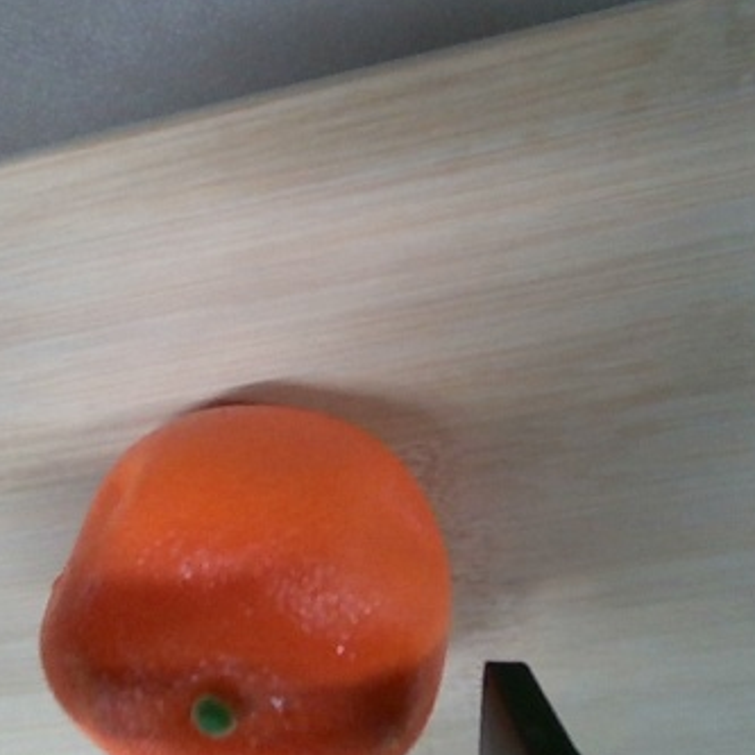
- Relative to the gripper, how far over to the left or right is the orange? Tell me briefly.
- Roughly 0.5 cm to the right for the orange.
- How do I get my jaws over to the board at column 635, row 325? Need all three directions. Reply in plain English.
- Should be 7.9 cm to the right, 7.2 cm up and 1.0 cm forward.
- Wrist camera view: which way, up or down, to aim the gripper at the orange? Tell me briefly.
- Up, in the camera frame.
